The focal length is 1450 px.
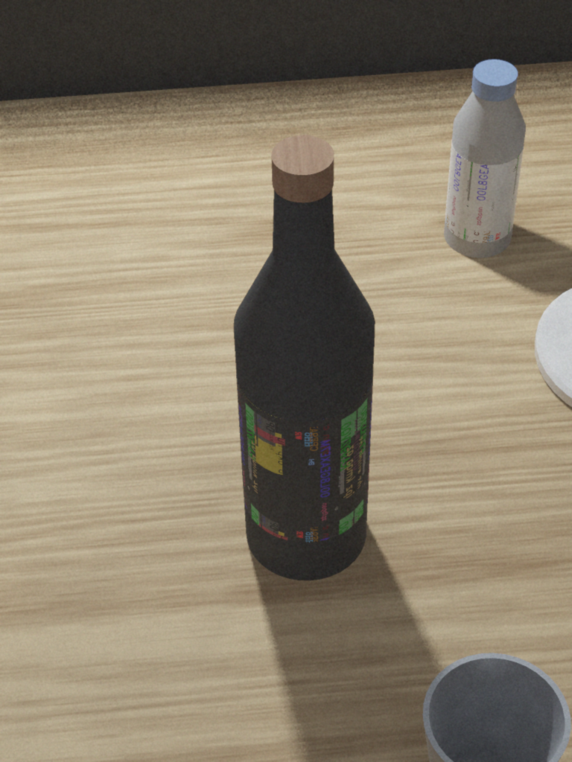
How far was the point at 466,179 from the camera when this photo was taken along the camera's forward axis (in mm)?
1029

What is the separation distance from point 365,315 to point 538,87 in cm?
53.2

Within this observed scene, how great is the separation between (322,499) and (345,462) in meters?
0.03

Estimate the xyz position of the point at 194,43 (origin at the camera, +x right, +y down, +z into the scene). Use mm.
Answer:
(-76, -278, 1193)

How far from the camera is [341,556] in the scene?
879 millimetres

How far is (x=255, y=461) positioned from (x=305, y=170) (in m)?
0.20

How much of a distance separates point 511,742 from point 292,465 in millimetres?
192

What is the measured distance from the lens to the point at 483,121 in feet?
3.27

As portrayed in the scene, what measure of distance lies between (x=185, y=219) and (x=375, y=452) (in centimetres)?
27.0

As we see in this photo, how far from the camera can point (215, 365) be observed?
100.9 cm

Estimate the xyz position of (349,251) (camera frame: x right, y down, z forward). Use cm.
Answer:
(4.8, -9.7, 108.5)

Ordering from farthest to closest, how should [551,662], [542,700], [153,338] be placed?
[153,338], [551,662], [542,700]

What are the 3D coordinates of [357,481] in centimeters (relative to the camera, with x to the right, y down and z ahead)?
(4.2, 5.8, 83.8)

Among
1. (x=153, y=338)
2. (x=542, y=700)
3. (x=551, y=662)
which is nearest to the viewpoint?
(x=542, y=700)

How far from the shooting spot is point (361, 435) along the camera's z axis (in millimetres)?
810

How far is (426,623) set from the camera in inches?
34.04

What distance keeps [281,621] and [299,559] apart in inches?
1.51

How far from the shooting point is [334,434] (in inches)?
31.05

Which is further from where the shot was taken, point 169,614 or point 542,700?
point 169,614

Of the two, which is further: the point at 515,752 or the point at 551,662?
the point at 551,662

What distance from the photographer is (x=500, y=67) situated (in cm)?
99.0

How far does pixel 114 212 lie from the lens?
1.12 m

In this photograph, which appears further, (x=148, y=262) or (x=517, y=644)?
(x=148, y=262)
